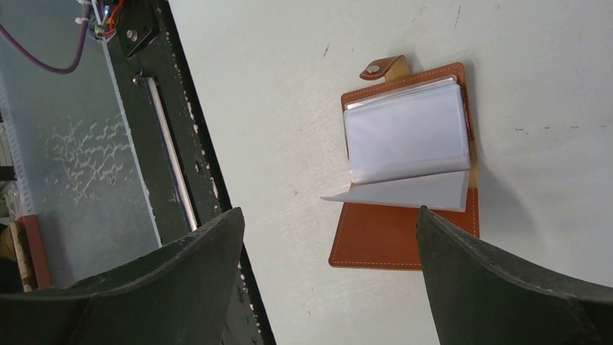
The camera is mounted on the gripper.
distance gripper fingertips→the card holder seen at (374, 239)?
10.5 centimetres
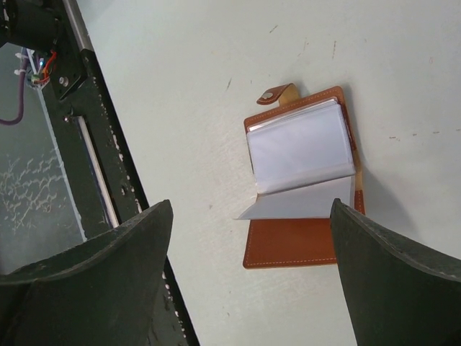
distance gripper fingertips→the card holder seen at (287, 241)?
11.2 centimetres
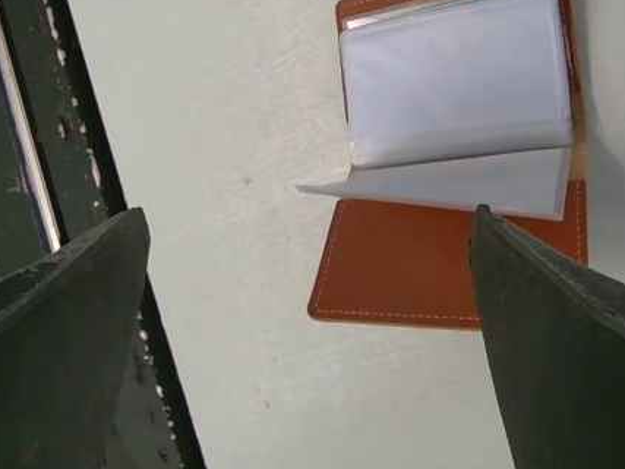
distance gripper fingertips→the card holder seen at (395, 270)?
11.2 centimetres
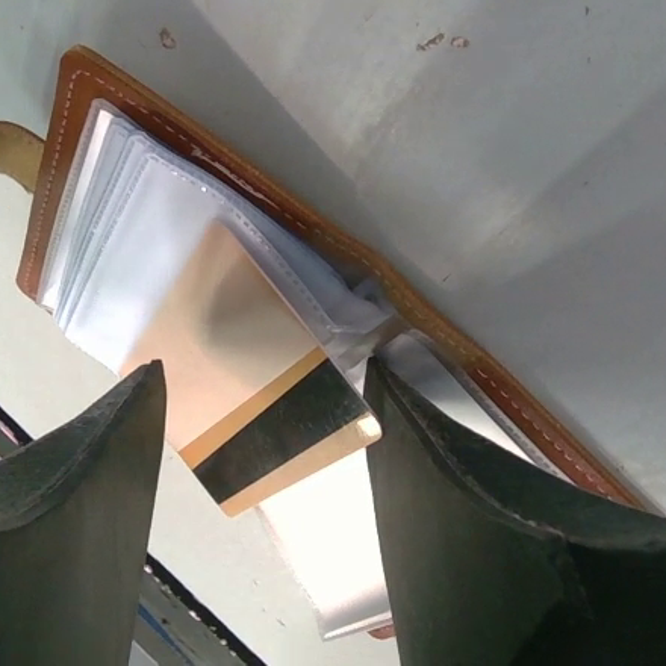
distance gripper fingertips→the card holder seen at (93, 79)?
7.7 centimetres
